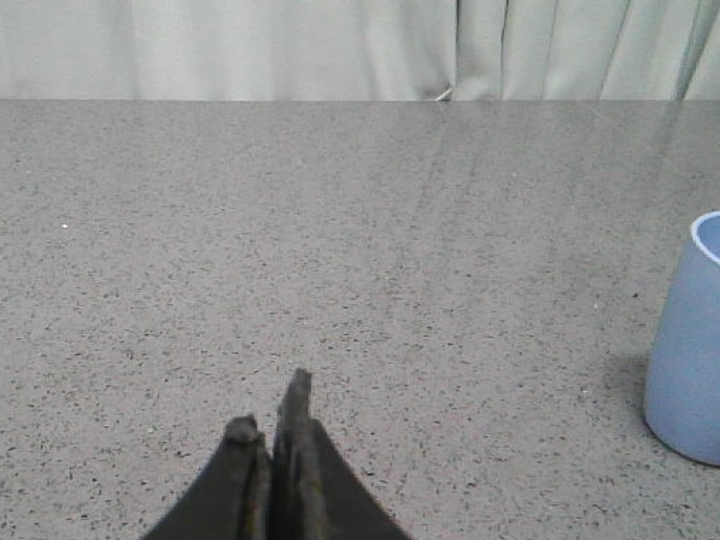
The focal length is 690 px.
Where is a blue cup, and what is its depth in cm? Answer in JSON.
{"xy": [696, 341], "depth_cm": 31.1}
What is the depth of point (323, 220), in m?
0.533
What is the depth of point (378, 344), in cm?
40.9
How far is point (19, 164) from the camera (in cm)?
59.5
